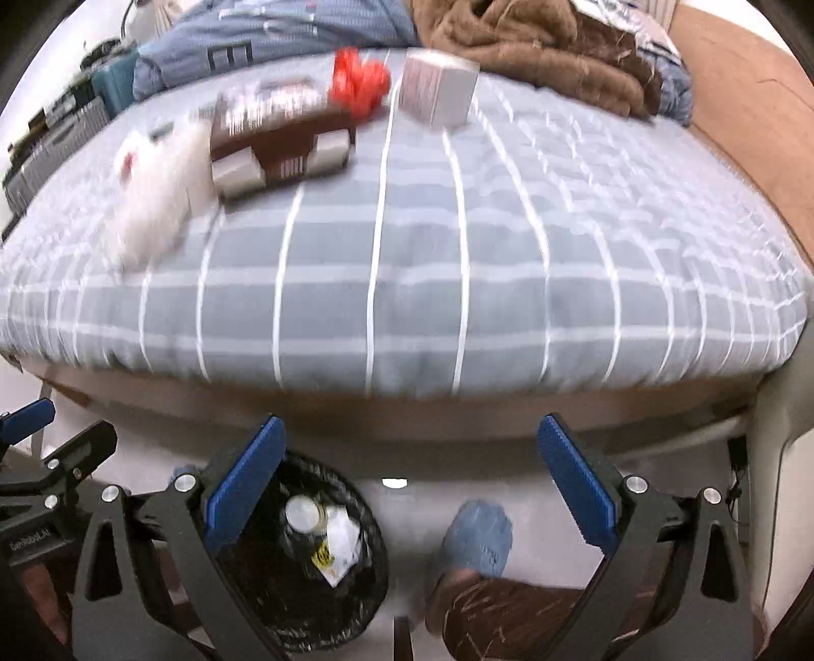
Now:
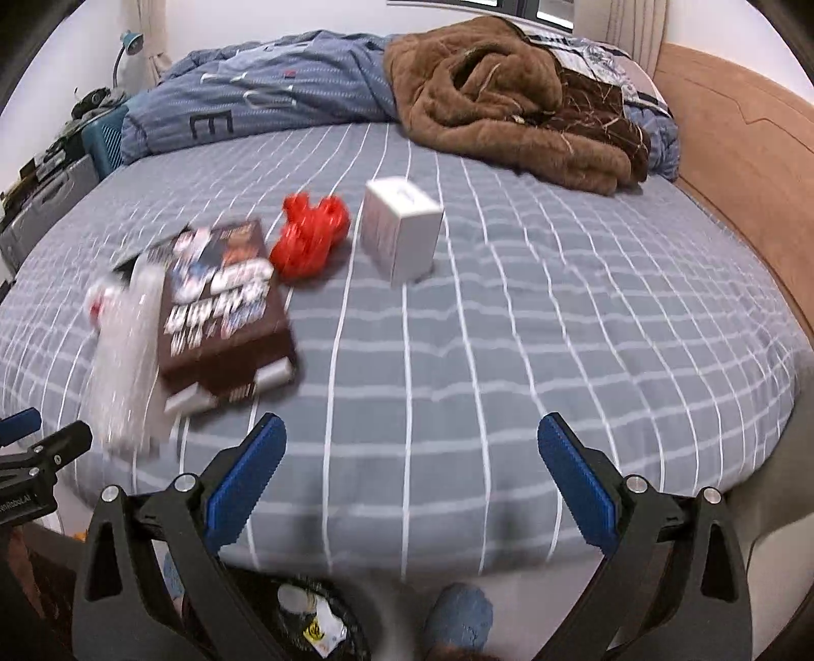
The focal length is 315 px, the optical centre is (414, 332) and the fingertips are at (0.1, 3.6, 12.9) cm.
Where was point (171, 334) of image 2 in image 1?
[229, 126]
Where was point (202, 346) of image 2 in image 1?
[263, 125]
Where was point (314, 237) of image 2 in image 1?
[362, 84]
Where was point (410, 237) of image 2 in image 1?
[450, 86]
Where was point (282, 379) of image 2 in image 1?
[336, 161]
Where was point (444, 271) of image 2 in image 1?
[476, 128]
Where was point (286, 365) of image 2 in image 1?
[345, 139]
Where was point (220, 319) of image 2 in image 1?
[282, 112]
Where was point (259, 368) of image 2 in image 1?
[320, 137]
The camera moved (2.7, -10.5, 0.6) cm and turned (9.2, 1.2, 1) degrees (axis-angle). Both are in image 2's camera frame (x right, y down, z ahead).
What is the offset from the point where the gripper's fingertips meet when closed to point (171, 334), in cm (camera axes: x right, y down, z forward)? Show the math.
In image 1: (229, 126)
Lens distortion: too large to triangulate
Estimated depth ≈ 15.1 cm
Right of the camera ≈ -15.0 cm
Down from the camera ≈ 0.2 cm
From the fingertips = (right, down, depth) - fingertips = (-15.0, 0.2, 15.1) - (0.1, 3.6, 12.9) = (-15.1, -3.4, 2.2) cm
If I closed now, would that point be between the fingertips? no
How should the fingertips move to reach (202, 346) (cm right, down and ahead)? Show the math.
In image 1: (263, 125)
Lens distortion: too large to triangulate
Estimated depth ≈ 14.9 cm
Right of the camera ≈ -12.0 cm
Down from the camera ≈ 0.8 cm
From the fingertips = (right, down, depth) - fingertips = (-12.0, 0.8, 14.9) - (0.1, 3.6, 12.9) = (-12.1, -2.8, 2.0) cm
If I closed now, would that point be between the fingertips? no
